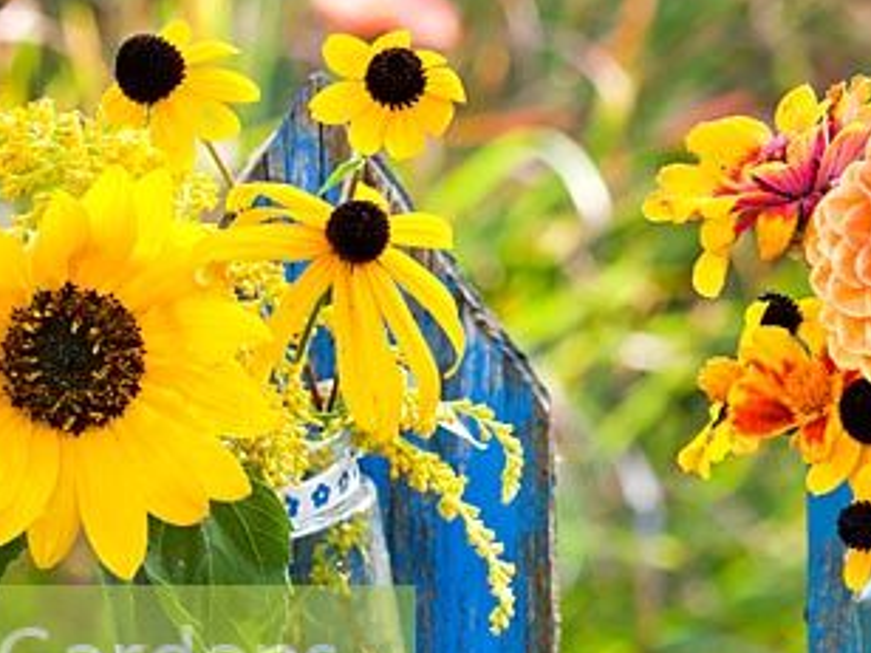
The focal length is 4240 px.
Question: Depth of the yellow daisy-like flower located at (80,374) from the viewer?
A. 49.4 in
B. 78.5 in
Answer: A. 49.4 in

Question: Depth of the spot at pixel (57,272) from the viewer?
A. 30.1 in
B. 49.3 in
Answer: B. 49.3 in

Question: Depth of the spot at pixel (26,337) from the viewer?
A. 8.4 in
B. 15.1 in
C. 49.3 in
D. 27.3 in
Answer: C. 49.3 in

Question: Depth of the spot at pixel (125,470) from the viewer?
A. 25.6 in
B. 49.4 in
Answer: B. 49.4 in

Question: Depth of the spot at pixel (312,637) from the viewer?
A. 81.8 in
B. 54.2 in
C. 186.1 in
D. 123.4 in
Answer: B. 54.2 in

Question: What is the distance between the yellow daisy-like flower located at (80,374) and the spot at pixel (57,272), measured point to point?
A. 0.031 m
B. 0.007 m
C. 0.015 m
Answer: A. 0.031 m

